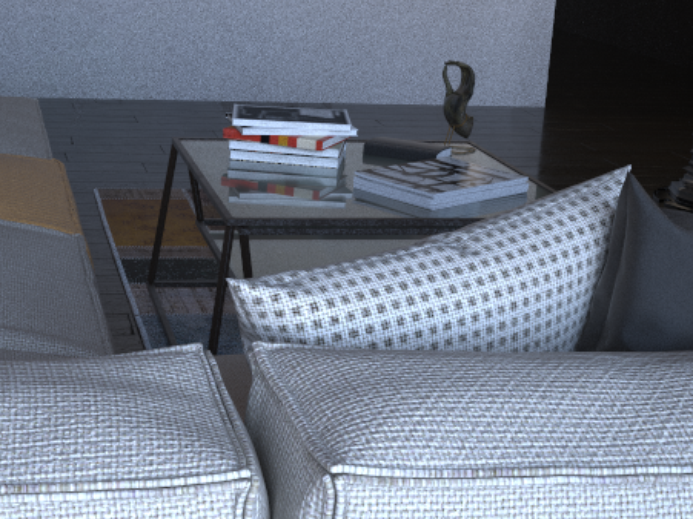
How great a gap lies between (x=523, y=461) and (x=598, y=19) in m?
8.73

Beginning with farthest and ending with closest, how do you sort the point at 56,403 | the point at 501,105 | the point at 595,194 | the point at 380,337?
1. the point at 501,105
2. the point at 595,194
3. the point at 380,337
4. the point at 56,403

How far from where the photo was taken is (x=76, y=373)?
1.07 meters

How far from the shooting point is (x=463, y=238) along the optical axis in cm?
136

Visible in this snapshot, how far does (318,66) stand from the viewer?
6.23m

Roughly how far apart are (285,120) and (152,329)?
1.86ft

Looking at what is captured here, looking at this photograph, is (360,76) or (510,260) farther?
(360,76)

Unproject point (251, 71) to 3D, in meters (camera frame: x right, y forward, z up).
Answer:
(-0.43, 6.16, 0.86)

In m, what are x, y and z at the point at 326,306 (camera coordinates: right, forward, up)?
(-0.02, 1.24, -0.04)

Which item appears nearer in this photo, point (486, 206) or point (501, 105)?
point (486, 206)

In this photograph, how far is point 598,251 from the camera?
1407 millimetres

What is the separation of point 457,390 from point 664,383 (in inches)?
7.5

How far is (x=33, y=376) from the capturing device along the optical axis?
1.05 metres

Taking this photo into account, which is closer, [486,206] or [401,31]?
[486,206]

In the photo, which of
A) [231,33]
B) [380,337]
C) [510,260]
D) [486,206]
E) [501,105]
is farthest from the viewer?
[501,105]

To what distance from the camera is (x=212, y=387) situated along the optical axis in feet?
3.64

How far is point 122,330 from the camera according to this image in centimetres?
311

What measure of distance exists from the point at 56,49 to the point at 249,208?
3.54 meters

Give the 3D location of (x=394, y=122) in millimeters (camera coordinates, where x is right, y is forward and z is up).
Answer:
(205, 5923, 598)

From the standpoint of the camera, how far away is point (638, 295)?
1.34 meters

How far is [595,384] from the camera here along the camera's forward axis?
1.13 m

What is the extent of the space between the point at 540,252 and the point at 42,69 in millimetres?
4870

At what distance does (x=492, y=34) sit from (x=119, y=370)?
5.50 m
